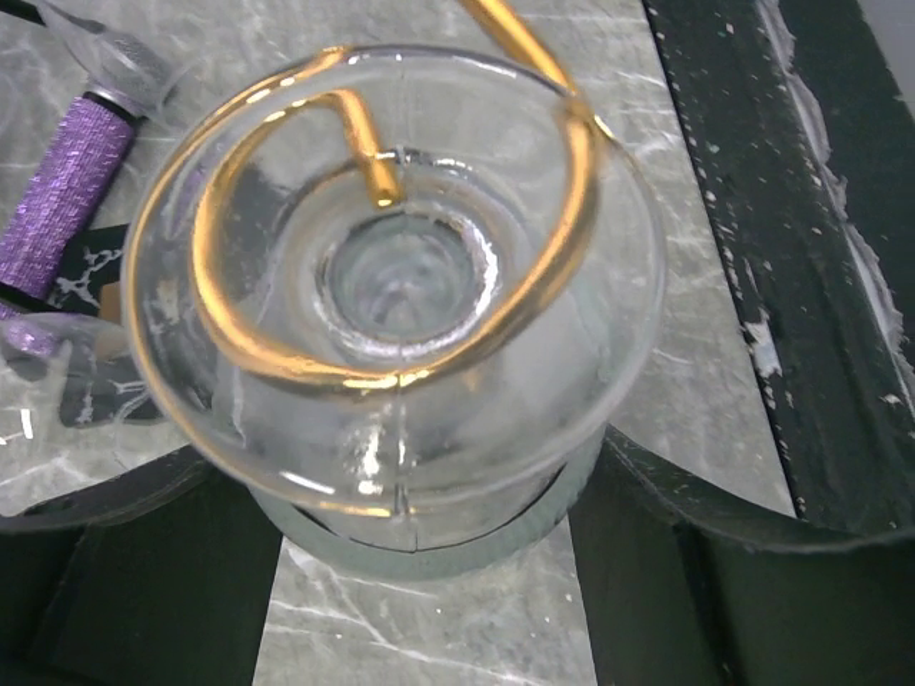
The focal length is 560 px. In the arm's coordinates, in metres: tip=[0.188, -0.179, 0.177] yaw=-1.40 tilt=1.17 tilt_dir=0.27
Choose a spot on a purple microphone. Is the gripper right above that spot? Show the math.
Purple microphone: pixel (129, 77)
Spot straight below the gripper: (516, 463)
Offset right in the image ≈ -0.272 m
Offset up in the image ≈ 0.273 m
Image right, in the arm's axes = (cos(yaw), sin(yaw)) = (cos(-1.40), sin(-1.40)) = (0.170, -0.985)
Image up, in the arm's axes = (-sin(yaw), cos(yaw)) = (0.985, 0.170)
Move = offset right × image right + offset up × image up = -0.272 × (0.170, -0.985) + 0.273 × (0.985, 0.170) = (0.223, 0.314) m
Goal = tip + move = (0.188, -0.179) + (0.223, 0.314) = (0.411, 0.135) m
Distance to move = √(0.223² + 0.314²) = 0.385 m
Lined up (within 0.02 m)? 0.385 ≥ 0.02, so no
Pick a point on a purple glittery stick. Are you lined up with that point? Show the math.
Purple glittery stick: pixel (67, 186)
Spot straight below the gripper: (516, 463)
Offset right in the image ≈ -0.311 m
Offset up in the image ≈ 0.192 m
Image right, in the arm's axes = (cos(yaw), sin(yaw)) = (cos(-1.40), sin(-1.40)) = (0.170, -0.985)
Image up, in the arm's axes = (-sin(yaw), cos(yaw)) = (0.985, 0.170)
Move = offset right × image right + offset up × image up = -0.311 × (0.170, -0.985) + 0.192 × (0.985, 0.170) = (0.136, 0.339) m
Goal = tip + move = (0.188, -0.179) + (0.136, 0.339) = (0.324, 0.160) m
Distance to move = √(0.136² + 0.339²) = 0.365 m
Lined up (within 0.02 m)? 0.365 ≥ 0.02, so no
